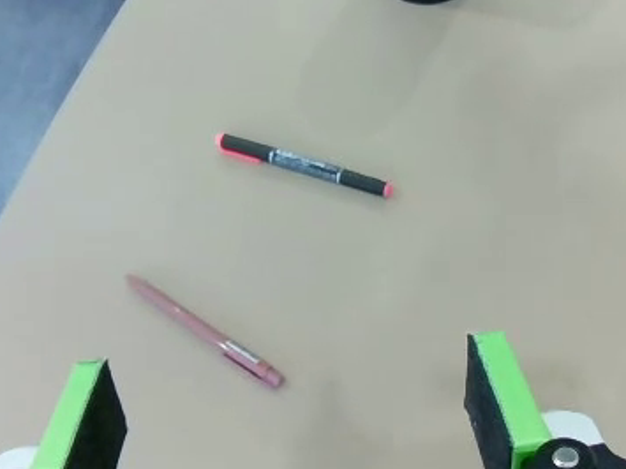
Estimate how far from the lens the spot at (491, 48) is. Answer in a sentence. -> Its depth is about 16.4 in.
Is it the spot at (244, 119) or the spot at (559, 131) that's farther from the camera? Answer in a sentence. -> The spot at (244, 119) sits farther back.
Which is closer to where the photo was taken from, the spot at (27, 99) or the spot at (351, 244)? Answer in a sentence. -> It looks like the spot at (351, 244) is nearer.
how far is the spot at (244, 119) from the spot at (27, 99) in real life
Answer in a sentence. -> They're about 68.1 in apart.
For this image, is the spot at (589, 34) less than 28 in away from the camera? -> Yes
Checking: how far is the spot at (351, 244) from the spot at (589, 34)? Tell me briefly. -> Approximately 8.6 in.
Find the distance between the spot at (325, 385) and the camera. Tell me briefly. -> Approximately 15.5 in.
